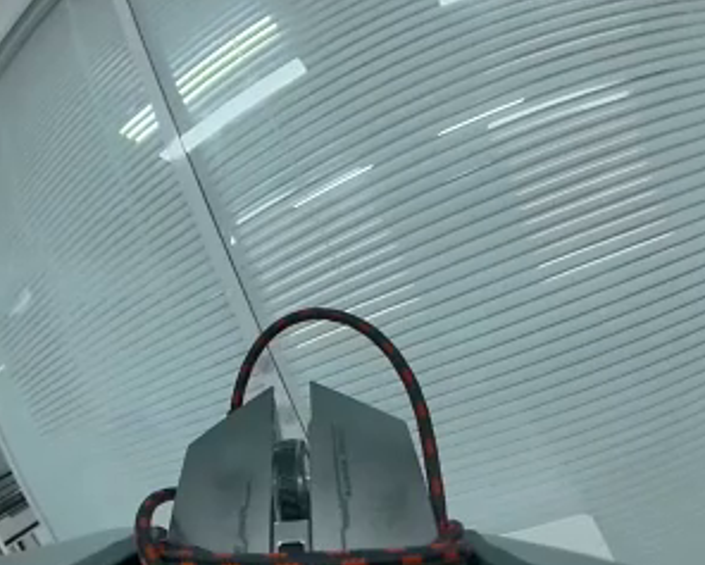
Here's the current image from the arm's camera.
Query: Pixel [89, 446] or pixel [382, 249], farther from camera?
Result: Pixel [89, 446]
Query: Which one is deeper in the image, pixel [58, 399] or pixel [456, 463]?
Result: Pixel [58, 399]
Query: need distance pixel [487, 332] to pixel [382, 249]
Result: 21.8 centimeters
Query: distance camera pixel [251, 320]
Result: 63.3 centimeters
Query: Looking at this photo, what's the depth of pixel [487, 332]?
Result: 57.6 centimeters
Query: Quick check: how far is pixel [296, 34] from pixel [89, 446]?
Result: 108.7 centimeters
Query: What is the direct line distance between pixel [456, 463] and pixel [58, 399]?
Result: 101.7 centimeters
